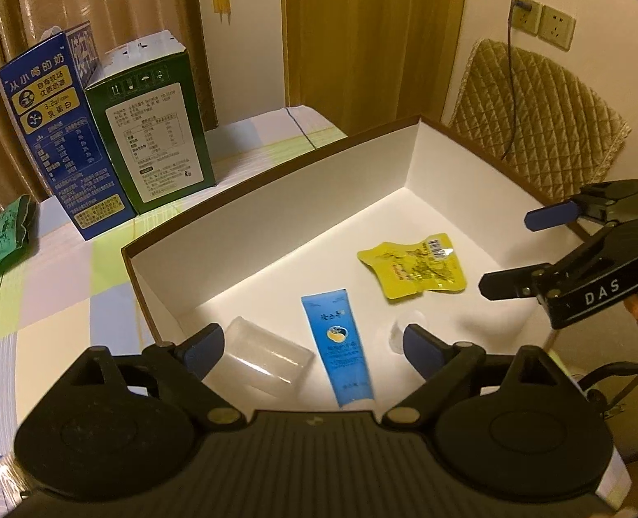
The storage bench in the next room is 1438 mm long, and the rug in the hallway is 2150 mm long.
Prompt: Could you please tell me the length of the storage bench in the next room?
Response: 1438 mm

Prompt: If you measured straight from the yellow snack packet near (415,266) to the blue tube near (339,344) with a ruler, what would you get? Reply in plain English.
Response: Roughly 0.113 m.

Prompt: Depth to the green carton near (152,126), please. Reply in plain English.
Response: Approximately 0.294 m.

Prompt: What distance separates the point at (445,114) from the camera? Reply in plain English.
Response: 0.773 m, roughly.

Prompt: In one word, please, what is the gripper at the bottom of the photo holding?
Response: Nothing

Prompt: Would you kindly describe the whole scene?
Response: A shallow open box with a white interior sits on a checked cloth, holding a blue tube, a yellow packet and a clear cylindrical container, among other things. A blue carton and a green carton stand beside it, with a wooden door and a quilted chair in the background. Black gripper parts fill the bottom of the view, and another black device marked DAS reaches in from the right.

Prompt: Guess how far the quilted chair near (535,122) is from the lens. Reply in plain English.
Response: 0.494 m from the camera.

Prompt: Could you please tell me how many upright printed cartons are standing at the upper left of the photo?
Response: Two cartons

